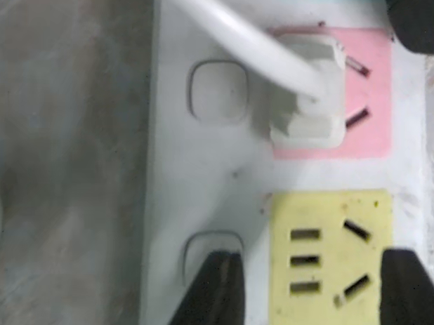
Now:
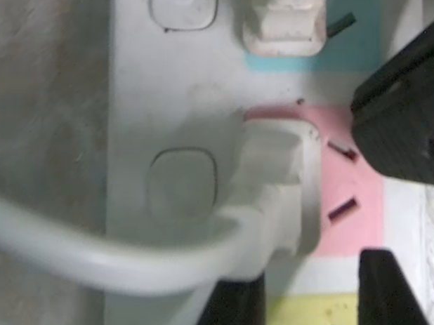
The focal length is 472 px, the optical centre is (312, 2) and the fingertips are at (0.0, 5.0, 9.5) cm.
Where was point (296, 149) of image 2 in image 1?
[323, 58]
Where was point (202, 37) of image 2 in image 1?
out of view
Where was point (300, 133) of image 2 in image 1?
[330, 42]
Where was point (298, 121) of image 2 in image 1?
[325, 36]
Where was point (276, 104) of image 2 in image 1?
[301, 24]
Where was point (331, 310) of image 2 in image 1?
[347, 205]
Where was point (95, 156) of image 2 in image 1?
[124, 68]
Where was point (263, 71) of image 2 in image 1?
out of view
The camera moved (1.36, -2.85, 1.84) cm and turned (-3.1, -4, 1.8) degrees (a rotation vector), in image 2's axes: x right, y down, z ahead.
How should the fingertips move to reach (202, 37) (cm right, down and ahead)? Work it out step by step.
Same point in image 1: out of view, so can't triangulate
Depth ≈ 11.7 cm
Right of the camera = (x - centre x) * depth / focal length = (202 - 312) * 11.7 / 472 = -2.7 cm
Down from the camera = (y - centre y) * depth / focal length = (37 - 2) * 11.7 / 472 = 0.9 cm
Offset = (right, down, depth) - fingertips = (-2.7, 0.9, 11.7) - (0.0, 5.0, 9.5) = (-2.7, -4.1, 2.2) cm
Is that point where the fingertips would close? no
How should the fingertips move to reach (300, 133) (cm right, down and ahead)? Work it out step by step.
Same point in image 1: (330, 42)
Lens distortion: small
With the camera's turn undone = (330, 42) rotated by (3.1, 4, -1.8) degrees = (364, 15)
Disparity in y = 15 - 133 = -118 px
Pixels from centre = 15 - 2 = 13 px
Depth = (focal length * move down - pixels from centre * move ahead) / disparity = (472 * (-2.85) - 13 * 1.84) / (-118) = (-1345.2 - 23.92) / (-118) = -1369.12 / (-118) = 11.6 cm
Right of the camera ≈ -0.3 cm
Down from the camera ≈ 3.0 cm
Offset = (right, down, depth) - fingertips = (-0.3, 3.0, 11.6) - (0.0, 5.0, 9.5) = (-0.3, -2.0, 2.1) cm
Is that point where the fingertips would close? no
